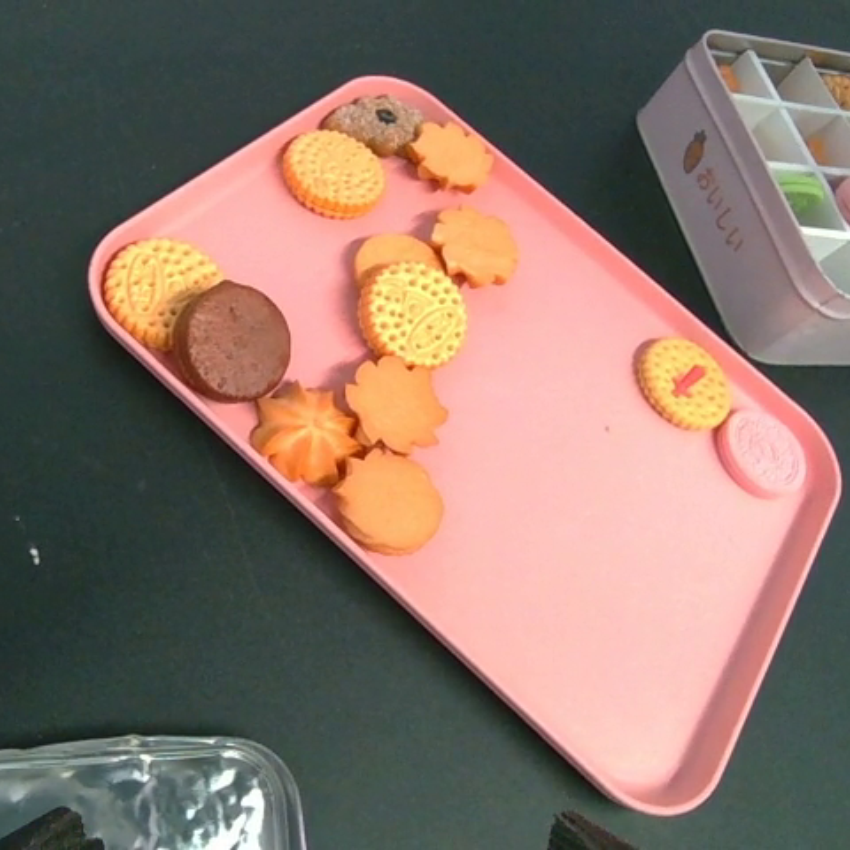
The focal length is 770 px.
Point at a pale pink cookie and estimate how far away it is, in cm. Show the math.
Pixel: (762, 455)
Opposite edges: (726, 419), (796, 489)
Size in the image = √((796 - 726)² + (489 - 419)²) = 99 px
Actual size ≈ 4.4 cm
Depth = focal length · actual size / size in the image = 770 · 4.4 / 99 = 34.2 cm
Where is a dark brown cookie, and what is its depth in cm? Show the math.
Pixel: (231, 332)
Opposite edges: (191, 303), (275, 387)
Size in the image = √((275 - 191)² + (387 - 303)²) = 119 px
Actual size ≈ 4.3 cm
Depth = focal length · actual size / size in the image = 770 · 4.3 / 119 = 27.8 cm
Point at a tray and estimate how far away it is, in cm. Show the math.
Pixel: (606, 574)
Opposite edges: (226, 159), (767, 661)
Size in the image = √((767 - 226)² + (661 - 159)²) = 738 px
Actual size ≈ 30.5 cm
Depth = focal length · actual size / size in the image = 770 · 30.5 / 738 = 31.8 cm
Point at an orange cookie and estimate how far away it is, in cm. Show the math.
Pixel: (330, 167)
Opposite edges: (289, 147), (376, 201)
Size in the image = √((376 - 289)² + (201 - 147)²) = 102 px
Actual size ≈ 4.6 cm
Depth = focal length · actual size / size in the image = 770 · 4.6 / 102 = 34.7 cm
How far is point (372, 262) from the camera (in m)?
0.334
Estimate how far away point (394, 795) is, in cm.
25.1
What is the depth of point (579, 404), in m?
0.343
